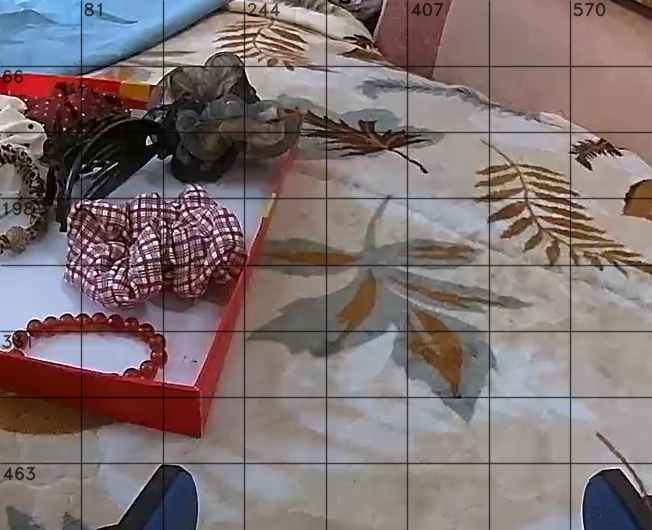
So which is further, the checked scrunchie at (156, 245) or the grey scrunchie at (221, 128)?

the grey scrunchie

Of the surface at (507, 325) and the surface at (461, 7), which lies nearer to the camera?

the surface at (507, 325)

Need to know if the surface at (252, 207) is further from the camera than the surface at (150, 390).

yes

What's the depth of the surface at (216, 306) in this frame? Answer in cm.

25.6 cm

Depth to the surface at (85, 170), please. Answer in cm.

28.6 cm

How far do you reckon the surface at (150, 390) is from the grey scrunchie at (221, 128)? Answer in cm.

17.7 cm

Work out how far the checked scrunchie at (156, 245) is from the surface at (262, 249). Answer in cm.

8.5 cm

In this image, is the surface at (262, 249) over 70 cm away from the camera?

no

